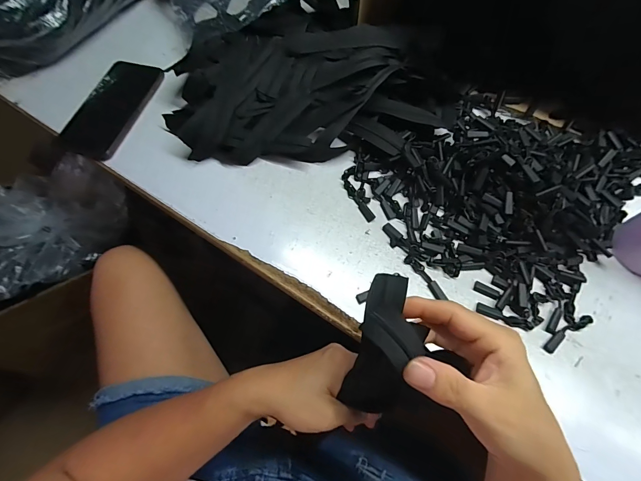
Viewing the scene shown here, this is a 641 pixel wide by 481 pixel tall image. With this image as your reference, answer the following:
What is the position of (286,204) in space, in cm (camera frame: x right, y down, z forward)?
(-4.0, -4.3, 38.8)

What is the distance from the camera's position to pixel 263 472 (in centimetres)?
32.6

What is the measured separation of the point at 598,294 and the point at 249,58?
0.478 meters

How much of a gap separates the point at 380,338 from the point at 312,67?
353mm

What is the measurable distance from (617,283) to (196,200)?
17.97 inches

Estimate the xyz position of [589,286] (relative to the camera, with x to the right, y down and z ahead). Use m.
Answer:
(0.270, 0.046, 0.351)

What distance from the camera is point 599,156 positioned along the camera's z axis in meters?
0.394

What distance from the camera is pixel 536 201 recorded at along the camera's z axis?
351mm

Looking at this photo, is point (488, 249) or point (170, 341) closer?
point (488, 249)

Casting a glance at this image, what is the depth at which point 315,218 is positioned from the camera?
0.381 m

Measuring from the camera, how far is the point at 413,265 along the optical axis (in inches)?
14.02

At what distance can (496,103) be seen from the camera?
0.444 meters

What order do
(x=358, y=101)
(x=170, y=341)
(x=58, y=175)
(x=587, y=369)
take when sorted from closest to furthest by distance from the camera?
1. (x=587, y=369)
2. (x=358, y=101)
3. (x=170, y=341)
4. (x=58, y=175)

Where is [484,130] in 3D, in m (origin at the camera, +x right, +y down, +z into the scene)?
(0.191, -0.129, 0.401)

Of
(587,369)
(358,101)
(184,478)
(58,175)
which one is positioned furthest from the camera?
(58,175)

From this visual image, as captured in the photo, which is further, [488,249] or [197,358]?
[197,358]

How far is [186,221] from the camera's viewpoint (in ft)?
1.207

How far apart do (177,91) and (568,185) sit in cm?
49.7

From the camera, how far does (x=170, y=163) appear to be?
403 millimetres

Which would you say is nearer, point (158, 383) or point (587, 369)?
point (587, 369)

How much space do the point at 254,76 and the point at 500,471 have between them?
45.3 centimetres

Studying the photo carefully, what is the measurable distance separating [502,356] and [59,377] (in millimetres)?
1165

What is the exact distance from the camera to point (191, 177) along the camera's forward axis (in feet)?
1.317
